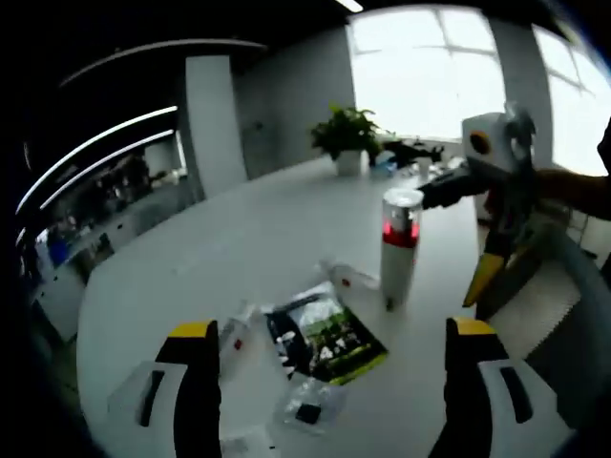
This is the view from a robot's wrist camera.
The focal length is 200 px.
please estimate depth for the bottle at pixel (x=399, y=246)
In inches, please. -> 7.5
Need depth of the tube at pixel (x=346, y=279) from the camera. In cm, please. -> 30.5
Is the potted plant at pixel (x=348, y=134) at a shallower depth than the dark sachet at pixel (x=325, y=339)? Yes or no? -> No
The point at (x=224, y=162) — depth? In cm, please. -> 237.8
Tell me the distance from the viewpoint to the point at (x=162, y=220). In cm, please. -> 84.7
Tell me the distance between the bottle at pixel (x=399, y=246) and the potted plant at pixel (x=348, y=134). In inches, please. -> 31.9
